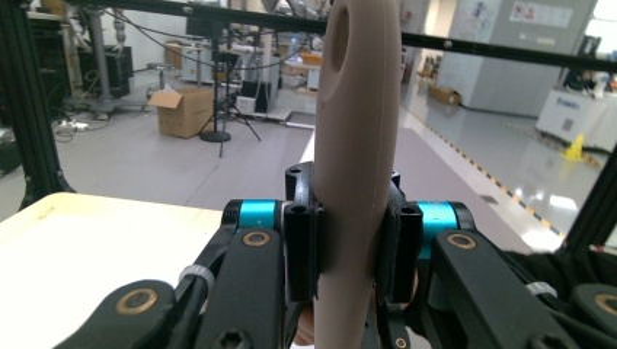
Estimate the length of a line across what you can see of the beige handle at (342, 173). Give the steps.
Physical size ≈ 1.9 cm
Opposite edges: (315, 172), (389, 176)
Size in the image = √((389 - 315)² + (176 - 172)²) = 74 px
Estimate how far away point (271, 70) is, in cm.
364.7
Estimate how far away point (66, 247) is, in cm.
45.0
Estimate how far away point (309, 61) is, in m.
3.398
